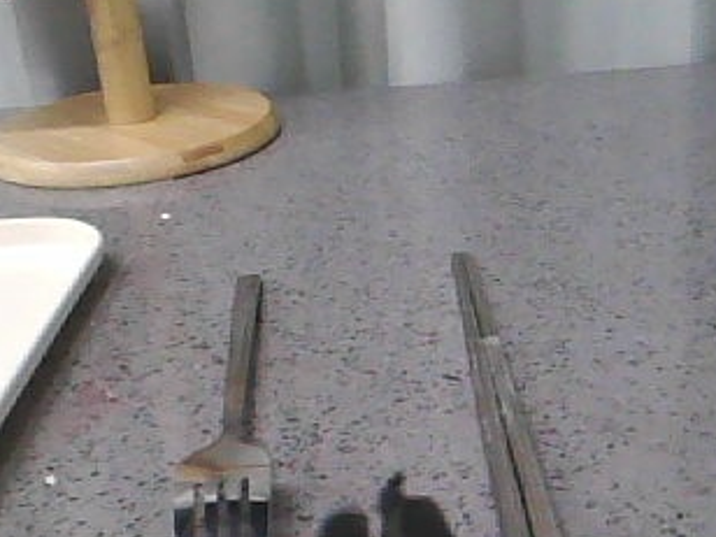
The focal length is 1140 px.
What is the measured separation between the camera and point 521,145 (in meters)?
0.546

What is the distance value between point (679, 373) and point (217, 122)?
0.309 meters

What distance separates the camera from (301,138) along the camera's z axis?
586 millimetres

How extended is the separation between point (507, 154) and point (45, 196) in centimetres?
21.5

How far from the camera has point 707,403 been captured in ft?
1.047

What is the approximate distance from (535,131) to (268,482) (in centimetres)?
33.4

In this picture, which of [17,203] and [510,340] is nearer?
[510,340]

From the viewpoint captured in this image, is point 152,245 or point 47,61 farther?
point 47,61

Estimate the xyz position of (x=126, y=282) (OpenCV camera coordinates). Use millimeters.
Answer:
(-87, 5, 430)

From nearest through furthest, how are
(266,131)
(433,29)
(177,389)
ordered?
(177,389) < (266,131) < (433,29)

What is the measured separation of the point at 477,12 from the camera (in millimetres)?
649

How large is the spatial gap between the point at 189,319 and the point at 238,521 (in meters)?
0.142

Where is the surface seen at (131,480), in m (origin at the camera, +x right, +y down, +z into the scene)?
(-0.061, 0.057, 0.306)

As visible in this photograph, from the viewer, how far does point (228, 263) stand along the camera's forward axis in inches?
17.34

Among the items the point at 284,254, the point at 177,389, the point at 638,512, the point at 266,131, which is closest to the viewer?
the point at 638,512

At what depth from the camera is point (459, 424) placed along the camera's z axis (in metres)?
0.319

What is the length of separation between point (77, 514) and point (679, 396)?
0.551ft

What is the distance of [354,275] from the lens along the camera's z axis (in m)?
0.419

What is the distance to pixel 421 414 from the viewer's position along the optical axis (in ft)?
1.069

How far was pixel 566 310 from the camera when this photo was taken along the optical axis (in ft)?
1.246

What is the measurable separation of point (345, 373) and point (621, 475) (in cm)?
9.6

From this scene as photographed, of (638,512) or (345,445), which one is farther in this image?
(345,445)

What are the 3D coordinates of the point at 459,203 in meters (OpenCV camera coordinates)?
(0.042, -0.027, 0.480)
